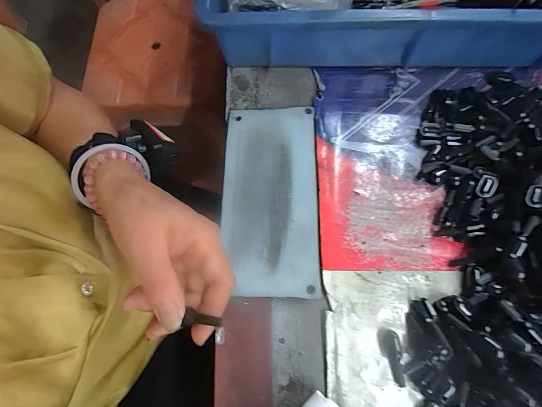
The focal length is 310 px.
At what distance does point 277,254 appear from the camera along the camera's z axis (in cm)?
29.4

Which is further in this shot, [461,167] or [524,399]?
[461,167]

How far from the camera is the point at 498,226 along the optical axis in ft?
0.93

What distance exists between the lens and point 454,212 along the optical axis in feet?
0.98

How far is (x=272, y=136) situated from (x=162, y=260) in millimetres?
182

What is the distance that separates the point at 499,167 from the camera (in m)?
0.30

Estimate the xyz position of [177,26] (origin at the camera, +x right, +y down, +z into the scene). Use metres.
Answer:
(-0.191, -0.363, 0.639)

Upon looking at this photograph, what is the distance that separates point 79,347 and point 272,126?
27.0 centimetres

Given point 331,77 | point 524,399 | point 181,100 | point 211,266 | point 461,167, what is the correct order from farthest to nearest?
point 181,100
point 331,77
point 461,167
point 524,399
point 211,266

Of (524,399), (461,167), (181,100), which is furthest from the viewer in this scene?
(181,100)

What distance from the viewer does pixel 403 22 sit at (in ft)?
0.95

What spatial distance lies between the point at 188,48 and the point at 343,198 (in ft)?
1.67

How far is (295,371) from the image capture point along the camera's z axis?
0.27 meters

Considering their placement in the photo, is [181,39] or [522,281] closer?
[522,281]

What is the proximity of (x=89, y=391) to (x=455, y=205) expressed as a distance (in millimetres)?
396

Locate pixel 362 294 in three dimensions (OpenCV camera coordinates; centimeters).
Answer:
(8.5, 8.4, 28.8)

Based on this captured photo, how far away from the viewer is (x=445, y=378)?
0.26 meters

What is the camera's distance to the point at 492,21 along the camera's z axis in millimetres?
291

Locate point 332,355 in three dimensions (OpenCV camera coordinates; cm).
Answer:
(5.4, 13.2, 27.2)

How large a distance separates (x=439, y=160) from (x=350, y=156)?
8.6cm

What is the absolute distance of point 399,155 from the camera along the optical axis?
0.33m

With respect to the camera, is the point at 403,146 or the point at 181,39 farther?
the point at 181,39

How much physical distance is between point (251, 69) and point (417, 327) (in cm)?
32.3
